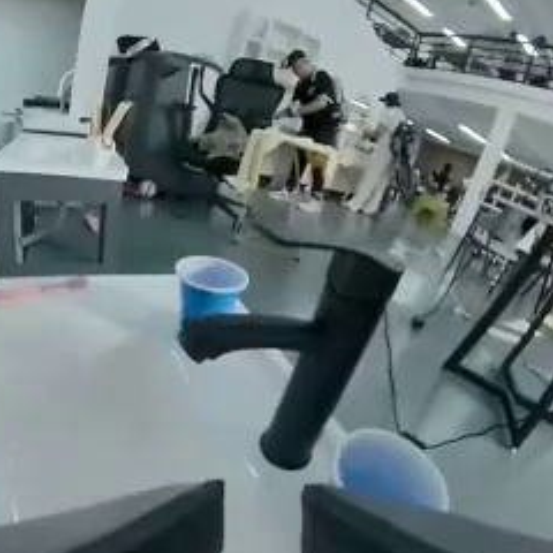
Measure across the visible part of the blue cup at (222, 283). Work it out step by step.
Real span ≈ 6.8 cm
Edge pixels: (181, 290), (247, 280)
Span in the image = sqrt((247 - 181)^2 + (290 - 280)^2) = 67 px
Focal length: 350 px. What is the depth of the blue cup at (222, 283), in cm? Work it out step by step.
Distance from the camera = focal length * real span / span in the image = 350 * 6.8 / 67 = 35.5 cm
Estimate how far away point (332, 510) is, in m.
0.088
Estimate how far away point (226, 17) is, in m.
2.841
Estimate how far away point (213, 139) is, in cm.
219.2
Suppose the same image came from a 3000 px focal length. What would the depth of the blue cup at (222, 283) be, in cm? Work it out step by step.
Distance from the camera = focal length * real span / span in the image = 3000 * 6.8 / 67 = 304.5 cm
